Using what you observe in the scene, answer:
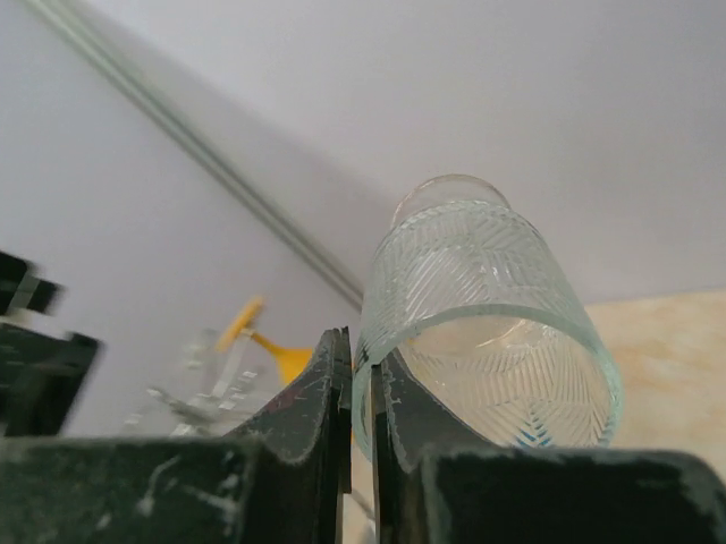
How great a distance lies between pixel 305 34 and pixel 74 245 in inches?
16.97

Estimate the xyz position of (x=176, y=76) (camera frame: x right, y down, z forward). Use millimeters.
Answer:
(-271, -284, 718)

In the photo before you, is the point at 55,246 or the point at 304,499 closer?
the point at 304,499

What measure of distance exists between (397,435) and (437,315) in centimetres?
4.5

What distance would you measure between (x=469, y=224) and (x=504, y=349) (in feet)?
0.159

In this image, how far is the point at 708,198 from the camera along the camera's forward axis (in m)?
0.468

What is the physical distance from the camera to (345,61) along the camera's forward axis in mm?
555

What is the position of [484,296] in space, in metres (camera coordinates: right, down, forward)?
(0.029, 0.006, 0.116)

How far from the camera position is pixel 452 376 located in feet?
0.543

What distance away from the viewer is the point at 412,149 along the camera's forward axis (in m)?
0.610

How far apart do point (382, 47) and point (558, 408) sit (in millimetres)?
470

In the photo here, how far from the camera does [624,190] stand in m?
0.509

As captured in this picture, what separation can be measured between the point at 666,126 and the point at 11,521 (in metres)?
0.527

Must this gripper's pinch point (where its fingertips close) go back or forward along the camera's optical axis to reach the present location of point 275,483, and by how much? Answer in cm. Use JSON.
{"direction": "back", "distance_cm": 10.9}

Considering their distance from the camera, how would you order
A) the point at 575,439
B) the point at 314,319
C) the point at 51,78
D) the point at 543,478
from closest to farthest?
the point at 543,478 < the point at 575,439 < the point at 51,78 < the point at 314,319

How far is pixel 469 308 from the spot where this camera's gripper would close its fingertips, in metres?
0.044

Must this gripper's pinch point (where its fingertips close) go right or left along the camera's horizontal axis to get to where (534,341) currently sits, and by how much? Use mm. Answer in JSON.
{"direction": "right", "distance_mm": 57}

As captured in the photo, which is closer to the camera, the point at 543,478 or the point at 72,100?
the point at 543,478

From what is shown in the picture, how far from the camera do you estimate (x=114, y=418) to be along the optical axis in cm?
68.5

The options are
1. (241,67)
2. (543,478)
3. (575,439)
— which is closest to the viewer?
(543,478)

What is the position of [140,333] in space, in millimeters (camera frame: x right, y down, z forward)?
(-324, 90, 721)

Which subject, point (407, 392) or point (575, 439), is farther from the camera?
point (575, 439)

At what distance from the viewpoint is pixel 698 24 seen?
14.52 inches

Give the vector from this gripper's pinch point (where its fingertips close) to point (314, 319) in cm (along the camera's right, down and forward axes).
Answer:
(-8.6, 6.4, 74.3)

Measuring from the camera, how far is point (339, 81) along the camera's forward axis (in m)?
0.580

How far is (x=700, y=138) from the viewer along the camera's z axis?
1.413ft

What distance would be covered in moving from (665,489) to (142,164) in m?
0.830
